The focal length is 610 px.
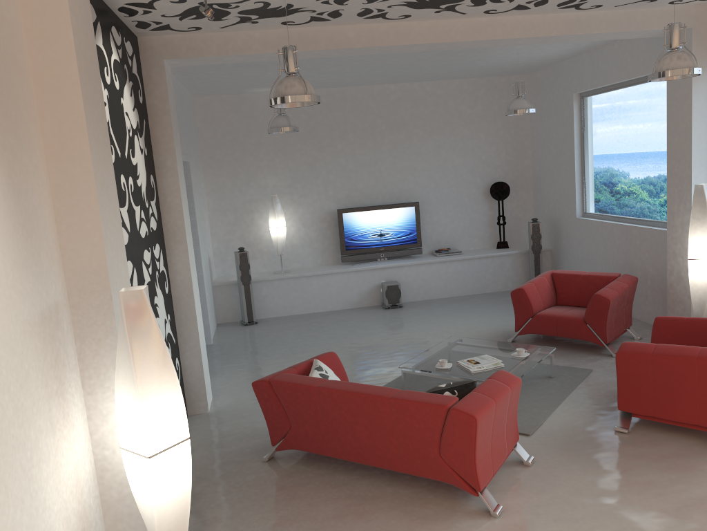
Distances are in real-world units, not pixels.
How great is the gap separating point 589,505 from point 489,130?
24.6ft

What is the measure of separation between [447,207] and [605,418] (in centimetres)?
580

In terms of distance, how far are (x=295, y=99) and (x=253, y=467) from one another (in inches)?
110

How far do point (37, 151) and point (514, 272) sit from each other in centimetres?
846

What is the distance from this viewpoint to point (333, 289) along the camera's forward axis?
383 inches

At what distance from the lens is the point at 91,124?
2.88m

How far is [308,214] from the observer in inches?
397

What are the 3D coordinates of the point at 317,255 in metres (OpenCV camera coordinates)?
(-0.60, -0.17, 10.21)

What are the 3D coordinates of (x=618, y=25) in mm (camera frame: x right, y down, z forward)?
(2573, -2325, 5950)

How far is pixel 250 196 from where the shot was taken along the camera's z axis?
9.92 metres

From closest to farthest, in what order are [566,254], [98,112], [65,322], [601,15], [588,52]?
[65,322], [98,112], [601,15], [588,52], [566,254]

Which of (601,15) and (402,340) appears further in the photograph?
(402,340)

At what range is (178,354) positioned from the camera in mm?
5751

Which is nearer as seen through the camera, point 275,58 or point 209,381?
point 275,58

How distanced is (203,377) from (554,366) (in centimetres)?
357

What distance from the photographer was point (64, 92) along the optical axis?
2.77 meters

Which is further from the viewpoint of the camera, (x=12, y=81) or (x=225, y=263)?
(x=225, y=263)

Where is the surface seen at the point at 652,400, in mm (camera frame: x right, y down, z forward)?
(2300, 1037, 4706)

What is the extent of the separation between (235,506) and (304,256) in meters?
6.24

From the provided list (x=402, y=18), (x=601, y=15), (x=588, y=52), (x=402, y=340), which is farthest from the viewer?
(x=588, y=52)

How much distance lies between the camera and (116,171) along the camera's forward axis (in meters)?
4.10

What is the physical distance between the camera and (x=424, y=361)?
6009mm

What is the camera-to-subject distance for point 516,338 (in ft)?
24.5
